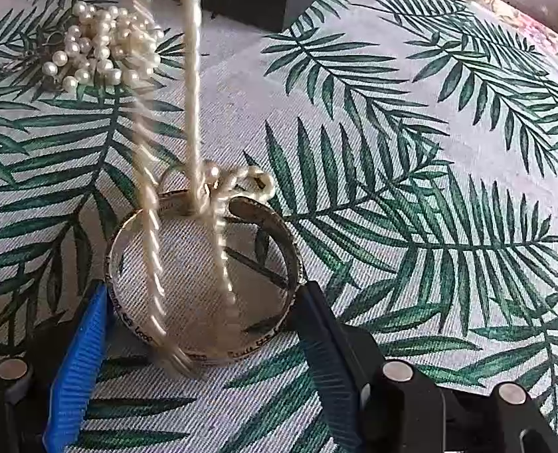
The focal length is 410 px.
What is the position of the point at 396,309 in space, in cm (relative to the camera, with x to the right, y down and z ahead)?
(4.2, 2.9, 13.9)

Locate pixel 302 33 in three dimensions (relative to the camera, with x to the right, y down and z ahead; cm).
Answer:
(1.7, -11.1, 22.1)

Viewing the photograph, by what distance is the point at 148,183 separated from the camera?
0.141 m

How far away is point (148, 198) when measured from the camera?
139 millimetres

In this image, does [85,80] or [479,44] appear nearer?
[85,80]

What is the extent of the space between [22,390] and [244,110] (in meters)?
0.146

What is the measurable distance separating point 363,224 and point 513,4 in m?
2.145

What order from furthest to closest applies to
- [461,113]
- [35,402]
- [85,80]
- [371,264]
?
1. [461,113]
2. [85,80]
3. [371,264]
4. [35,402]

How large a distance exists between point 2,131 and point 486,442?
7.99 inches

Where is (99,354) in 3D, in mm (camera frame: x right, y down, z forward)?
(-46, 35, 98)

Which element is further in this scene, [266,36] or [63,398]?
[266,36]

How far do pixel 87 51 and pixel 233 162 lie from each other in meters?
0.098

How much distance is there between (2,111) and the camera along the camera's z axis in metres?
0.156

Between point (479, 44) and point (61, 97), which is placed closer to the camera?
point (61, 97)

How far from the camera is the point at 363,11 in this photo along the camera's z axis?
0.249 m

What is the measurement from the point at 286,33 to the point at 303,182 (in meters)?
0.109

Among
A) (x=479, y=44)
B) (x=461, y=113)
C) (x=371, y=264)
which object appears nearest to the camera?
(x=371, y=264)

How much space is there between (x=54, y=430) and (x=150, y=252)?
0.077m

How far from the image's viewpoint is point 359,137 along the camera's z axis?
7.10 inches

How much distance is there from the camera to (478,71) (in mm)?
235

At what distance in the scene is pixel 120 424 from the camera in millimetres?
103

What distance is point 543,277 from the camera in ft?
0.516

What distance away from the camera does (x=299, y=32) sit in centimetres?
22.0
